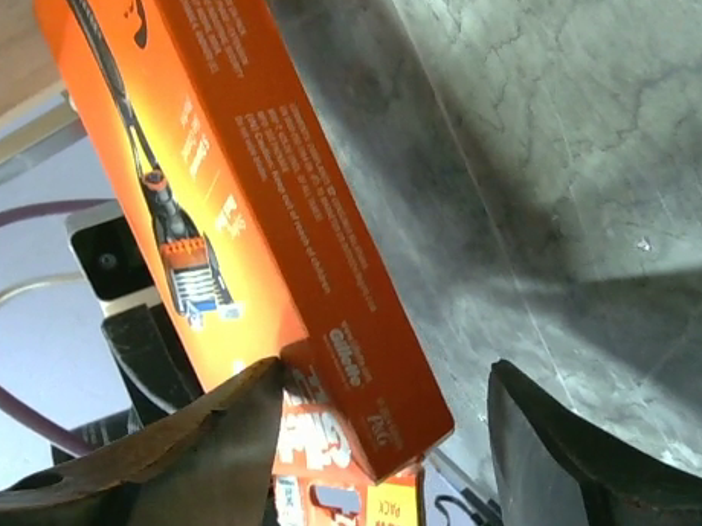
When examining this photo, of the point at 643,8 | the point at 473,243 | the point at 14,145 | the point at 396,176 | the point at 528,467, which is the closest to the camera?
the point at 643,8

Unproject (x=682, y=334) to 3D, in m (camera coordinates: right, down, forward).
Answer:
(0.057, 0.012, 0.097)

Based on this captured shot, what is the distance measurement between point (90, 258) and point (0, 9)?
4.49 inches

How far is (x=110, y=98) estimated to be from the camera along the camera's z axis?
18.2 cm

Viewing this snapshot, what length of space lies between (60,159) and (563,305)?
31.15 inches

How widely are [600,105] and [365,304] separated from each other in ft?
0.23

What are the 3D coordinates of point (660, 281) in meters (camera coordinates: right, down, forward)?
(0.051, 0.003, 0.095)

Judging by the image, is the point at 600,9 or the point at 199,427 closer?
the point at 600,9

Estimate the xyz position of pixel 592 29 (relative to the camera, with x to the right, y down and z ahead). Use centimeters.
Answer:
(3.1, -3.0, 7.5)

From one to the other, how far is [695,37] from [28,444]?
34.16 inches

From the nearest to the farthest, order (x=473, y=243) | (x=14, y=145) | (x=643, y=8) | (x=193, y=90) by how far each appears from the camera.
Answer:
(x=643, y=8)
(x=193, y=90)
(x=473, y=243)
(x=14, y=145)

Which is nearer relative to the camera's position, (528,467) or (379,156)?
(528,467)

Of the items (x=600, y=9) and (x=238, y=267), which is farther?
(x=238, y=267)

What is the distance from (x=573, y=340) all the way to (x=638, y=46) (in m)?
0.09

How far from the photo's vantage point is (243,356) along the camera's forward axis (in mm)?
169

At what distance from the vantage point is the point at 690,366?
101 millimetres

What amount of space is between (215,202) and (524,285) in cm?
7.7

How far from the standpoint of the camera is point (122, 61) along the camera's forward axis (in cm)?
16.3

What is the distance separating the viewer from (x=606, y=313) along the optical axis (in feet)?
0.38

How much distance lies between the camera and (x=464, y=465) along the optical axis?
558 millimetres

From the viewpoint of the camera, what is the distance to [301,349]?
13.4 cm

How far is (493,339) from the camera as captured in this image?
20.0 centimetres

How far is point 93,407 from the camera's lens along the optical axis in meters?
0.78
